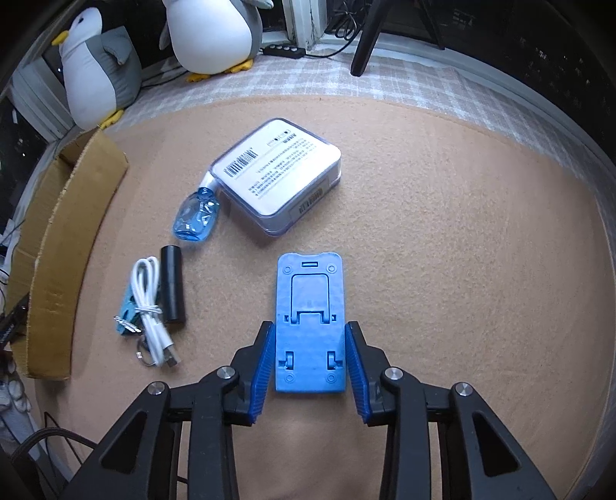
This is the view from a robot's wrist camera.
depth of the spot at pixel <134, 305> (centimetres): 14
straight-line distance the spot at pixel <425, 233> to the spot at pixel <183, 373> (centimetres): 19
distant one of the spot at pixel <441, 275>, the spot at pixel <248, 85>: spot at pixel <248, 85>
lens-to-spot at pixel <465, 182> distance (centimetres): 15
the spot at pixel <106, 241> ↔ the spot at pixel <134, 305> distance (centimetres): 10
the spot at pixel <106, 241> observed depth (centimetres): 17
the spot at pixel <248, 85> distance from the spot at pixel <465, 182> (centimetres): 26
